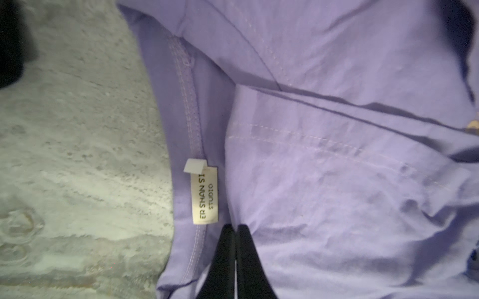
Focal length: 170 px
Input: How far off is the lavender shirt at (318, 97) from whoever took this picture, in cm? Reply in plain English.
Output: The camera sees the lavender shirt at (318, 97) at a depth of 9.0 centimeters.
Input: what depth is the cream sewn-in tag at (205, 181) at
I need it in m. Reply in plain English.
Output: The depth of the cream sewn-in tag at (205, 181) is 0.107 meters.
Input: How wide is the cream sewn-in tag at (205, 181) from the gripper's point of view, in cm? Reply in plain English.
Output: The cream sewn-in tag at (205, 181) measures 1.7 centimeters across.
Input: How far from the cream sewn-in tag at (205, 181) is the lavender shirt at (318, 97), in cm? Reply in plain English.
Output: A straight line from the lavender shirt at (318, 97) to the cream sewn-in tag at (205, 181) would be 8.1 centimeters long.
